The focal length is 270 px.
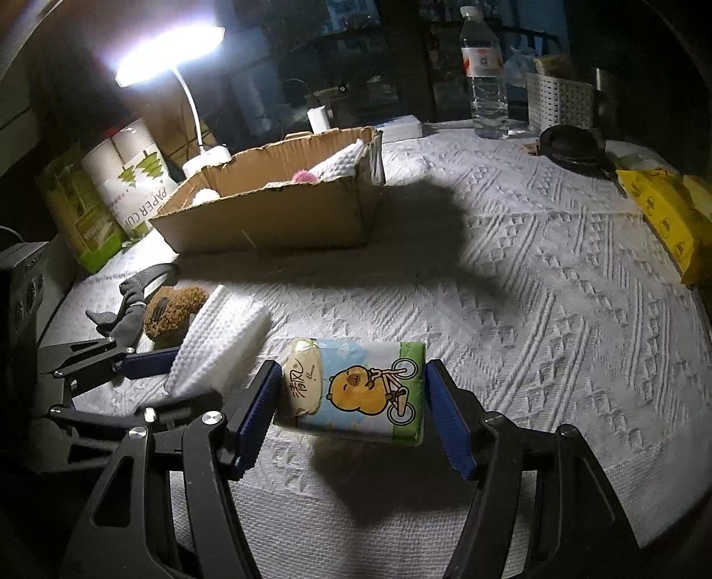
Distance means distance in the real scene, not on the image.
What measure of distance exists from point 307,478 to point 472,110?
0.485 m

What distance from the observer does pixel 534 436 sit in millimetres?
64

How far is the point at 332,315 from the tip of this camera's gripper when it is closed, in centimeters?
5.8

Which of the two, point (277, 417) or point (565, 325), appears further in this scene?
point (565, 325)

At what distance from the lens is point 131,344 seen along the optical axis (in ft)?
0.658

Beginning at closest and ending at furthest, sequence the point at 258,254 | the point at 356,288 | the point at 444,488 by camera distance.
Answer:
the point at 444,488
the point at 356,288
the point at 258,254

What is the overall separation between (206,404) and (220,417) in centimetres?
8.0

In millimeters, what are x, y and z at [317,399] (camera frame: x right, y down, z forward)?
(-14, 45, 108)

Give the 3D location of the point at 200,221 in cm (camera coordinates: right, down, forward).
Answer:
(-14.9, -6.8, 23.4)

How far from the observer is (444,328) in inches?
6.06

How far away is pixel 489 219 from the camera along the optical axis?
207mm

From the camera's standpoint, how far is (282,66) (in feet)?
1.323

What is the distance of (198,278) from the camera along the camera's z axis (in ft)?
0.833

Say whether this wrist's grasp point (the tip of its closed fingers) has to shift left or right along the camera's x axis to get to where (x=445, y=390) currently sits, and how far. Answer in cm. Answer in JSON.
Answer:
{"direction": "right", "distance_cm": 3.3}

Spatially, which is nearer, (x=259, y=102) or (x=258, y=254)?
(x=258, y=254)

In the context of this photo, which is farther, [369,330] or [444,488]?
[369,330]

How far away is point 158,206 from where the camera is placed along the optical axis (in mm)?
393

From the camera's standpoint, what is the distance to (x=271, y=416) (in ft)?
0.325

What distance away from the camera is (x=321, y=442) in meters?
0.126

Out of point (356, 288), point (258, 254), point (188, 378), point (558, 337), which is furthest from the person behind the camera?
point (258, 254)

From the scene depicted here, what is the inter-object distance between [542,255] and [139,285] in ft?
1.263

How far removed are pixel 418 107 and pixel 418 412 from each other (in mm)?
553

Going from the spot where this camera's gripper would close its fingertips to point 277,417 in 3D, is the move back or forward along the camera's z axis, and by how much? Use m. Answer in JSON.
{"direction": "back", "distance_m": 0.022}

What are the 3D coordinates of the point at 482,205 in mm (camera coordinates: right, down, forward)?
(121, -79, 226)

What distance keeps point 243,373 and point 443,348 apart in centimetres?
12.7

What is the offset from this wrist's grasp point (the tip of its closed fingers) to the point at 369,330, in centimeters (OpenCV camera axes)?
(0.9, -1.2, 3.8)

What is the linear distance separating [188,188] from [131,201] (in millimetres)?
172
